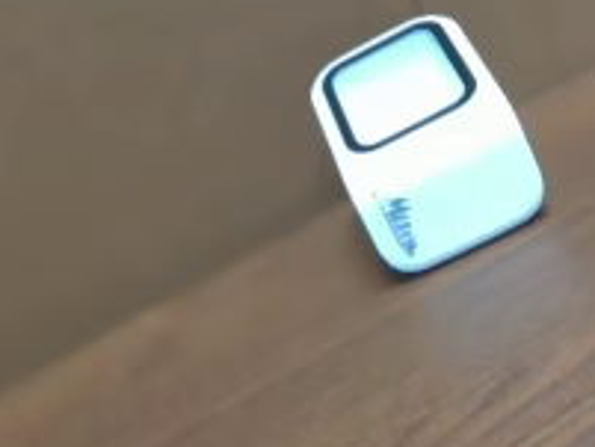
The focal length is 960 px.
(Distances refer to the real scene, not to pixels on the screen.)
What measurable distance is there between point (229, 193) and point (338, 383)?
0.22 m

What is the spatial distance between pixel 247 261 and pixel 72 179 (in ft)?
0.41

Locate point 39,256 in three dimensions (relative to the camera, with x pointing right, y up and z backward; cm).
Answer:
(-17.1, -2.2, -63.8)

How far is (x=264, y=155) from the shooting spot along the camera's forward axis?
630 mm

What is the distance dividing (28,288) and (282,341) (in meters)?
0.22

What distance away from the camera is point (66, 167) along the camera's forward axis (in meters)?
0.62

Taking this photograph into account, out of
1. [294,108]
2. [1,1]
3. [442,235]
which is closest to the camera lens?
[442,235]

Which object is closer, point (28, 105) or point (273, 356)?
point (273, 356)

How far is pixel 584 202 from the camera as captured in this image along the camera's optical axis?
0.48 meters

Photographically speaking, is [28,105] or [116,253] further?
[116,253]

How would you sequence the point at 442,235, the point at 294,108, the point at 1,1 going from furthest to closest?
the point at 294,108 > the point at 1,1 > the point at 442,235

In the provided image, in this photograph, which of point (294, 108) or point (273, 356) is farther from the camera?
point (294, 108)

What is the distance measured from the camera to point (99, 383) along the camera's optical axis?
1.880ft

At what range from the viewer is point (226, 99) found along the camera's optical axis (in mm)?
614

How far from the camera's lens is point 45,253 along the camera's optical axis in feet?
2.09

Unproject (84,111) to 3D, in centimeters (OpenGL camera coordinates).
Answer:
(-13.3, 6.8, -60.6)

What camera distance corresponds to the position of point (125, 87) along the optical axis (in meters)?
0.60

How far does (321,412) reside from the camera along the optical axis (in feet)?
1.43

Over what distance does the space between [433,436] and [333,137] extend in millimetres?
191

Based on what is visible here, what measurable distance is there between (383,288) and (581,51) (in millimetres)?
230

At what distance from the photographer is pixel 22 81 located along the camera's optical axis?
595mm

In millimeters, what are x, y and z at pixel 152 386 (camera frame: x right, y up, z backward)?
(-83, -93, -541)

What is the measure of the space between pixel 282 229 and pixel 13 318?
194 millimetres
